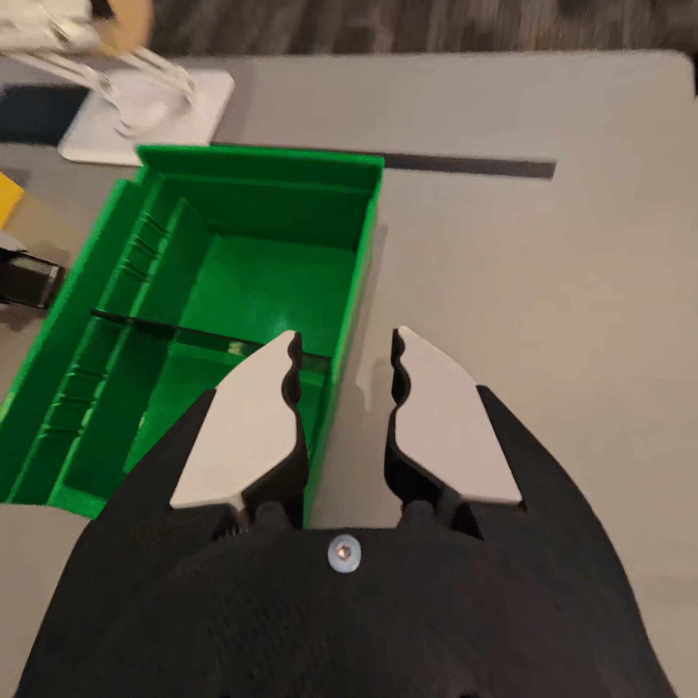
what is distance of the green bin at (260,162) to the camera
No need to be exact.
Approx. 0.23 m.
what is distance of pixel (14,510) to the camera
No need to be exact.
Approx. 0.28 m.
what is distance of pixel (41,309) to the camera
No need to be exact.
Approx. 0.34 m.
